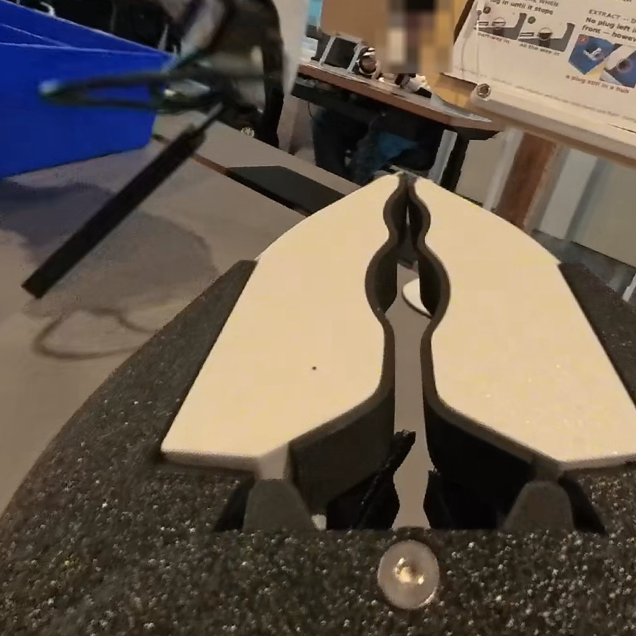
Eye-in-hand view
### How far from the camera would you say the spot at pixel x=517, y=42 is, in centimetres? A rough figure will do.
~37 centimetres

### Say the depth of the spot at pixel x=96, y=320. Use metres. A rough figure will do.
~0.29 metres

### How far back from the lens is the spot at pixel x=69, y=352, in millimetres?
~270 millimetres

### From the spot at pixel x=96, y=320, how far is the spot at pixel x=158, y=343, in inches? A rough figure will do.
~9 inches

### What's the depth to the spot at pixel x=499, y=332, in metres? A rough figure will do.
~0.08 metres

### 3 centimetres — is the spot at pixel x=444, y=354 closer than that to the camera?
No

